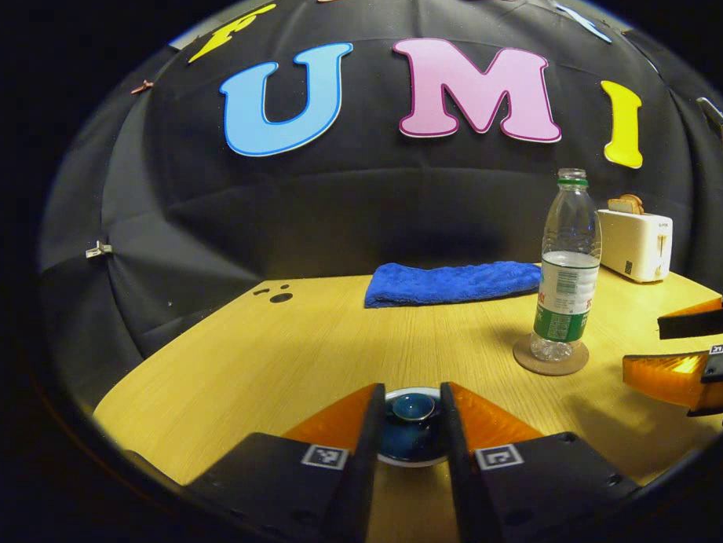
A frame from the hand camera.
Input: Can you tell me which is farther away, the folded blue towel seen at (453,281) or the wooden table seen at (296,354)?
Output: the folded blue towel
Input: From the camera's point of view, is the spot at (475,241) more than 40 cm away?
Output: yes
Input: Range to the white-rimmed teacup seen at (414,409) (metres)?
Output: 0.110 m
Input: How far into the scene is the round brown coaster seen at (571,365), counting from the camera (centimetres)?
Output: 17.4 cm
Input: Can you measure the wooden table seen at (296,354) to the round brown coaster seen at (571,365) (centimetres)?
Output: 33.7 cm
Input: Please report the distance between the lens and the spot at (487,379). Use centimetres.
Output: 20.4 cm
